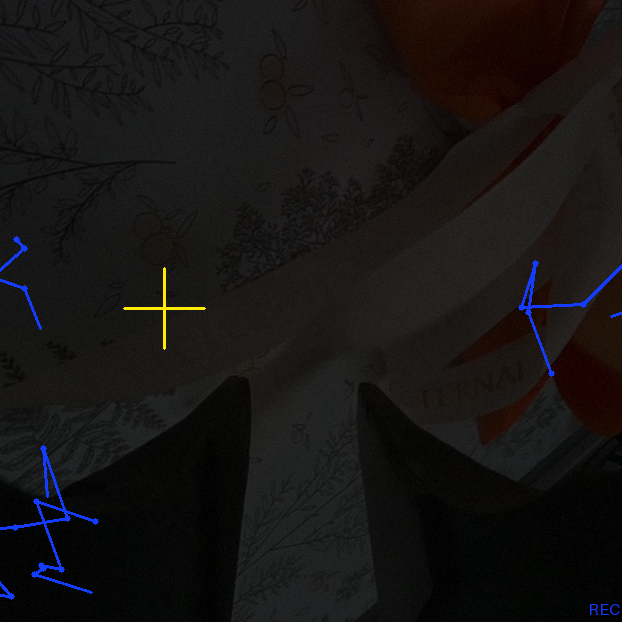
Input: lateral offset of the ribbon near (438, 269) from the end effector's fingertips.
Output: Right 4.1 cm
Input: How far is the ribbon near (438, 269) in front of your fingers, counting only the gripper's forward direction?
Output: Approximately 3.5 cm
